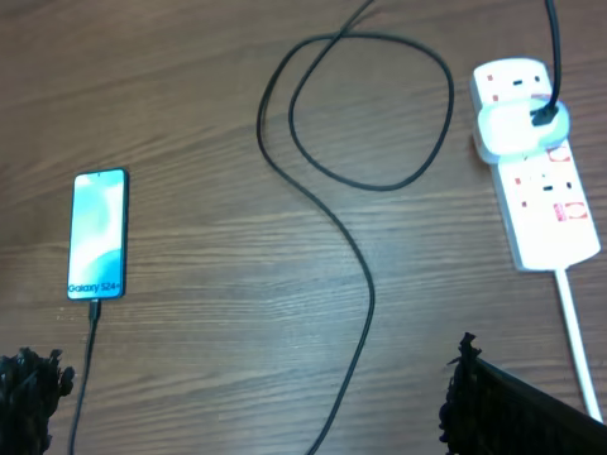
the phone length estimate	157 mm.
